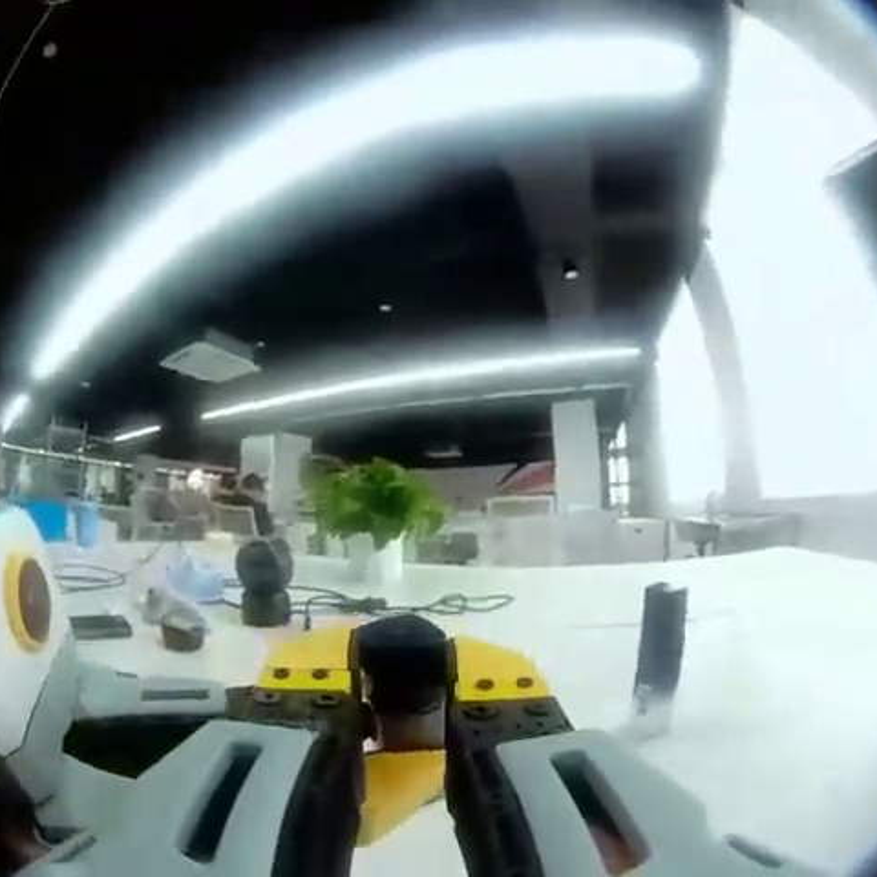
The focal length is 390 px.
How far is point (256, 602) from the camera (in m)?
0.515
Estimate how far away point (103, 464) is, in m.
3.788
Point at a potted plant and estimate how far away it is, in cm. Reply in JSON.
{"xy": [373, 503], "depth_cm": 88.1}
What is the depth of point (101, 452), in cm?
382.0
